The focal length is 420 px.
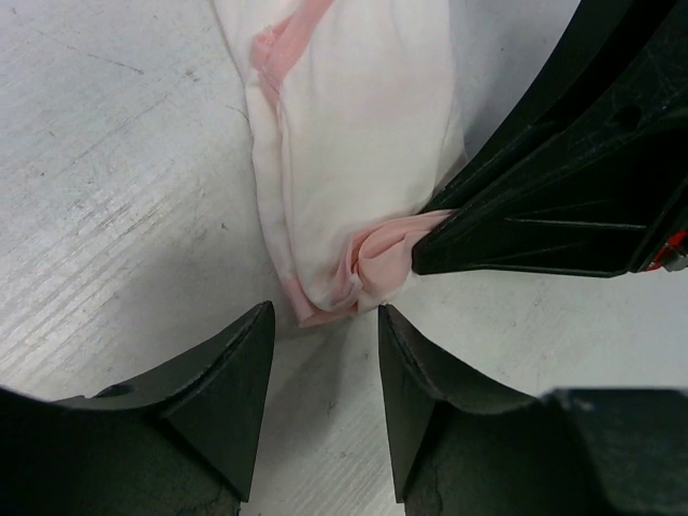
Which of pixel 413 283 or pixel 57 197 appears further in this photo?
pixel 413 283

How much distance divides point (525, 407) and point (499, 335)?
0.17 meters

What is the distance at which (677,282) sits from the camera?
0.810 ft

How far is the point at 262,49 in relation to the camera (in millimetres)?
152

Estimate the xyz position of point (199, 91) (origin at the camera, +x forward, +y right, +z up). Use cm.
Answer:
(14.7, -5.0, 6.0)

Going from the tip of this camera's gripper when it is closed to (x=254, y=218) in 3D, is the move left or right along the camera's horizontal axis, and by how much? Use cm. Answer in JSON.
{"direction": "left", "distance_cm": 2.7}

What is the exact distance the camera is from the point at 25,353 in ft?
0.42

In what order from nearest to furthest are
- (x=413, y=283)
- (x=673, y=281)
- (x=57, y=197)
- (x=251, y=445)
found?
(x=251, y=445) → (x=57, y=197) → (x=413, y=283) → (x=673, y=281)

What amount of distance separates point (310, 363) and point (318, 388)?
0.034 ft

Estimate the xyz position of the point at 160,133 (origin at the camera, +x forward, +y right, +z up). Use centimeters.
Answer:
(14.2, -6.1, 4.4)

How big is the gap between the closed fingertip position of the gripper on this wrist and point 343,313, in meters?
0.01

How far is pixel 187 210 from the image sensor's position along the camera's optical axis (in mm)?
145

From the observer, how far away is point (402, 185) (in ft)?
0.55

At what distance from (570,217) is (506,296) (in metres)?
0.06

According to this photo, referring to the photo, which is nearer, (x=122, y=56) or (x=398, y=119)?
(x=122, y=56)

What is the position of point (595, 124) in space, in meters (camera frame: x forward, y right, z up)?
(0.130, 0.079, 0.043)

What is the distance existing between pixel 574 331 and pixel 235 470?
0.19 metres

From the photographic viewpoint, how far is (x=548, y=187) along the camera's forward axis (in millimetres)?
139

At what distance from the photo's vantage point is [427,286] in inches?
7.14

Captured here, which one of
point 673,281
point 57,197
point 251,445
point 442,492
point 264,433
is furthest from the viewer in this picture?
point 673,281

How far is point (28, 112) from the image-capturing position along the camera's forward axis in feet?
0.42

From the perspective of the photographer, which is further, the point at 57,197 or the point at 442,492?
the point at 57,197

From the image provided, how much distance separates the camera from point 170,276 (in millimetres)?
143

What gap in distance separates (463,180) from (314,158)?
2.26 inches

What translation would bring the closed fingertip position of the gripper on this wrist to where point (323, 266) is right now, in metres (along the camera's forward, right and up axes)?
(0.004, -0.002, 0.016)

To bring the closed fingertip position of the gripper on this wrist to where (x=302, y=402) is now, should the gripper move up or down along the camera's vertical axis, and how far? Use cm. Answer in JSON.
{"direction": "down", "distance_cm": 3.6}

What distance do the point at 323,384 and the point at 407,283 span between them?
54 mm
